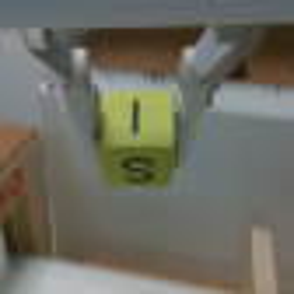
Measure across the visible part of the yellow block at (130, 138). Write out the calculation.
Actual span ≈ 3.5 cm
Edge pixels: (103, 138), (173, 138)
Apparent span = 173 - 103 = 70 px
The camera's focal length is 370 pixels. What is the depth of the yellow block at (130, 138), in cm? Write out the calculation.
Distance = focal length × actual span / apparent span = 370 × 3.5 / 70 = 18.5 cm
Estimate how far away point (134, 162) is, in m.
0.196
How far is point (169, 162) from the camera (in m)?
0.195
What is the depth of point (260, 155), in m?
0.339
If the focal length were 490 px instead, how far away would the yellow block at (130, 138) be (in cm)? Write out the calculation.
Distance = focal length × actual span / apparent span = 490 × 3.5 / 70 = 24.5 cm
